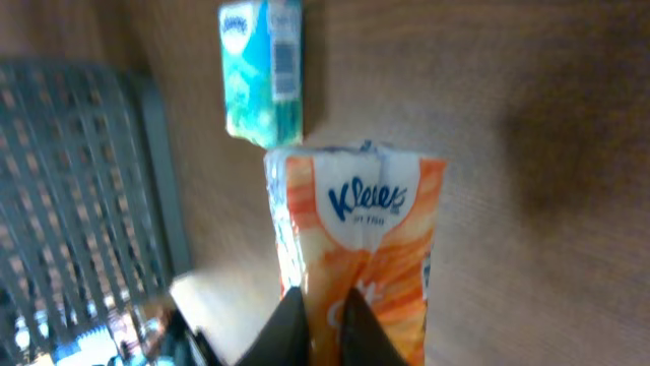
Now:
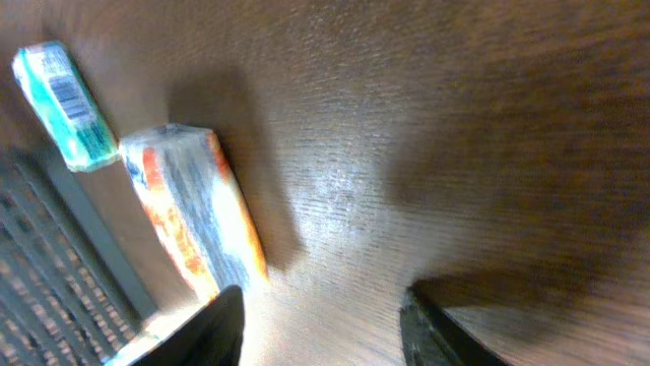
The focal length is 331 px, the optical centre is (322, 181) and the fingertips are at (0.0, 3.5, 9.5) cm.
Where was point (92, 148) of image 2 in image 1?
[283, 128]
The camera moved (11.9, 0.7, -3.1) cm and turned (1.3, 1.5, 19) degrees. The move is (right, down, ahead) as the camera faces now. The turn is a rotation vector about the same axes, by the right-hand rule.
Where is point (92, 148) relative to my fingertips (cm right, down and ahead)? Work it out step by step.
Match in image 1: (283, 128)
Lens distortion: small
With the camera's turn undone = (283, 128) rotated by (-1.3, -1.5, -19) degrees = (261, 152)
Disparity in x = 261 − 92 = 169 px
Pixels from centre = 261 − 322 = -61 px
Depth = (focal length × move right − pixels from centre × move ahead) ÷ disparity = (331 × 11.9 − (-61) × (-3.1)) ÷ 169 = (3938.9 − 189.1) ÷ 169 = 3749.8 ÷ 169 = 22.2 cm
Right of the camera ≈ -15.6 cm
Down from the camera ≈ -2.2 cm
From the fingertips = (right, down, depth) − fingertips = (-15.6, -2.2, 22.2) − (0.0, 3.5, 9.5) = (-15.6, -5.7, 12.7) cm
Between the fingers? no
